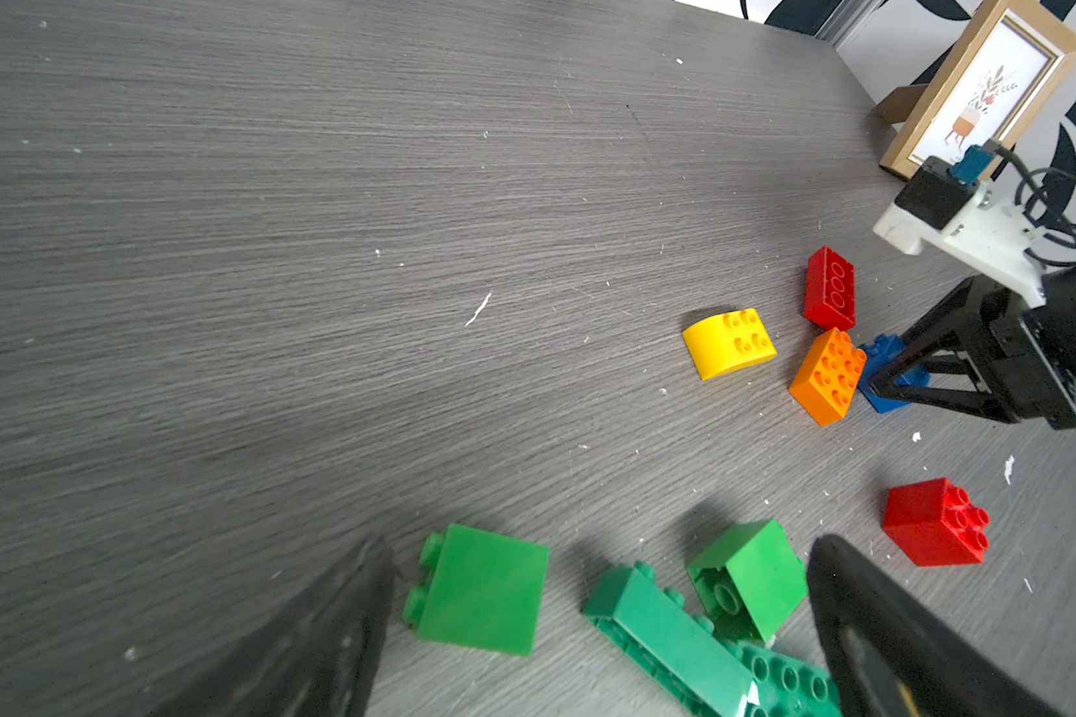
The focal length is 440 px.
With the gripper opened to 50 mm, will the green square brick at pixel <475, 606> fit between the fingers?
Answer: yes
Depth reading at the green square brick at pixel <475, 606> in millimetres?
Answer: 144
